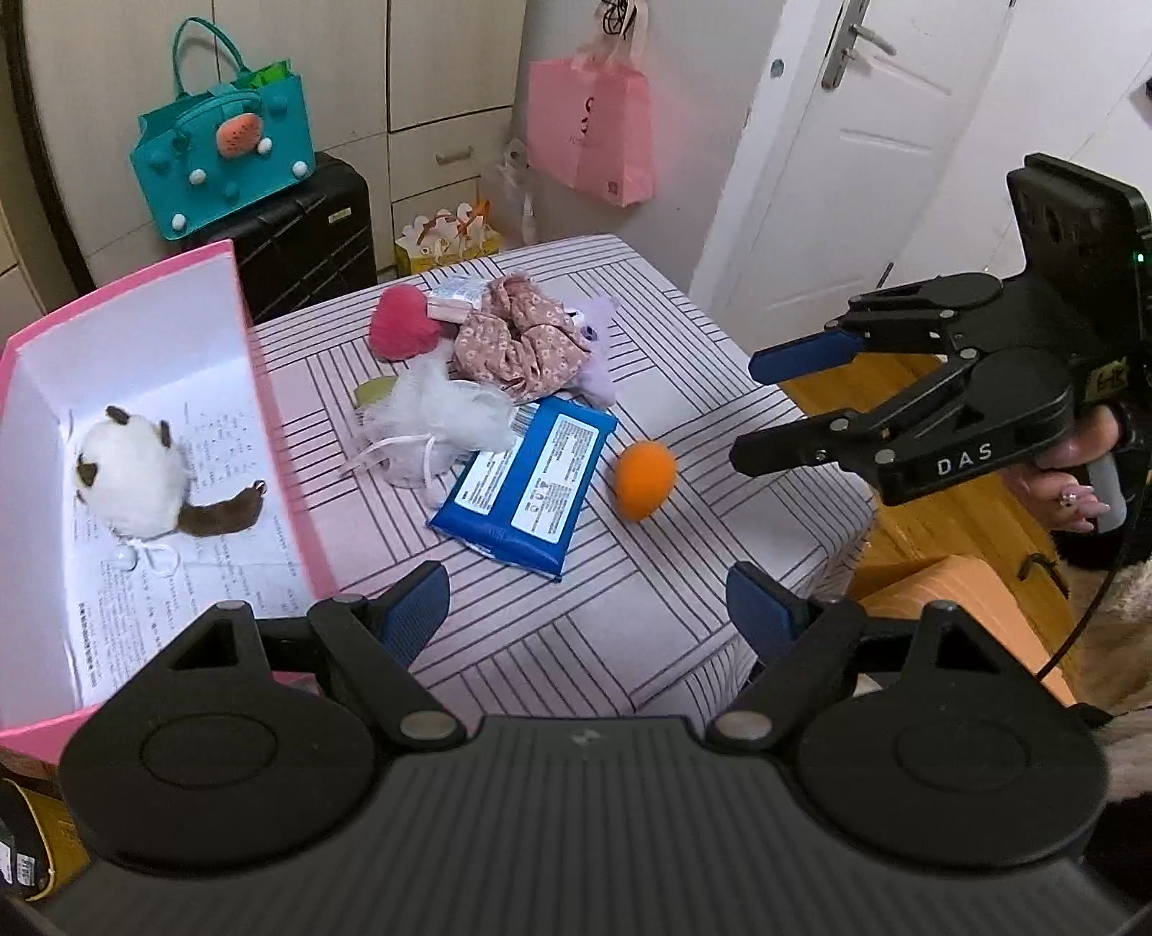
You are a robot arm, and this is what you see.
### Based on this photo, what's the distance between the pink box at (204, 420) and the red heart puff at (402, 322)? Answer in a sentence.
The Euclidean distance from the pink box to the red heart puff measures 17.0 centimeters.

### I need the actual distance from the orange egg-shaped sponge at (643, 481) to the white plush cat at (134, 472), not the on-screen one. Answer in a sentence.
The distance of the orange egg-shaped sponge from the white plush cat is about 31.6 centimeters.

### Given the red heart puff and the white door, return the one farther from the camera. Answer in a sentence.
Between the red heart puff and the white door, the greater distance from the camera belongs to the white door.

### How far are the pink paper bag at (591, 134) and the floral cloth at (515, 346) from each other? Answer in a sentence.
Measured point to point, the pink paper bag and the floral cloth are 78.1 centimeters apart.

